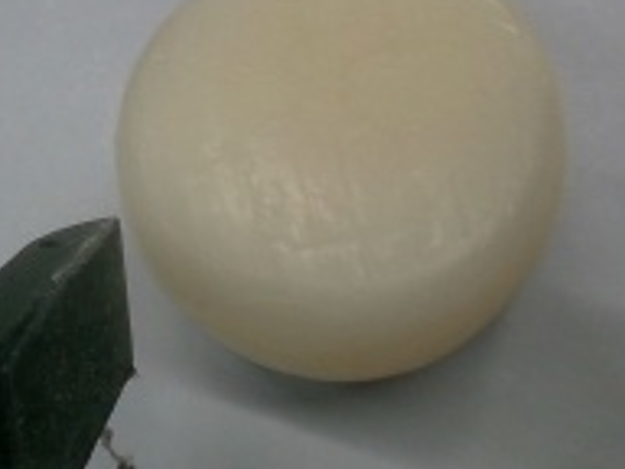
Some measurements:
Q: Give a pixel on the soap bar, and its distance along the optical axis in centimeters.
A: (x=343, y=151), 9 cm
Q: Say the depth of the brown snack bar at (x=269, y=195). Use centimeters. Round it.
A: This photo doesn't show any brown snack bar.
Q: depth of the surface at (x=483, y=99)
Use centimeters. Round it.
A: Judging by eye, the surface at (x=483, y=99) is 9 cm from the camera.
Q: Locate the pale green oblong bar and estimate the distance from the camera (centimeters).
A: The camera can't see the pale green oblong bar from here.
